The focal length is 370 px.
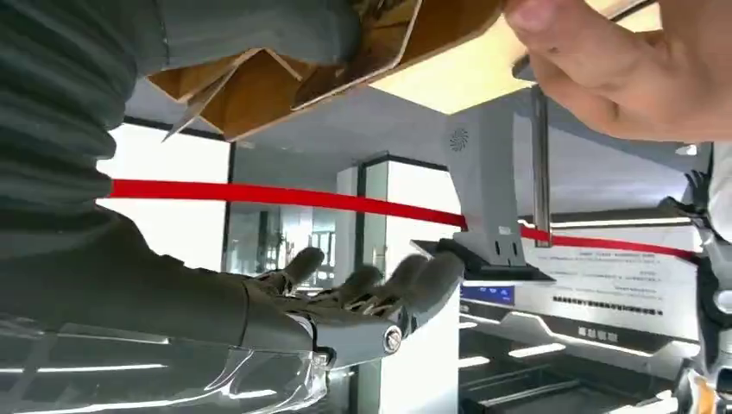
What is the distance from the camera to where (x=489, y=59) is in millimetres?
409

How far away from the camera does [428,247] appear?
1384mm

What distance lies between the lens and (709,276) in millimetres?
1424
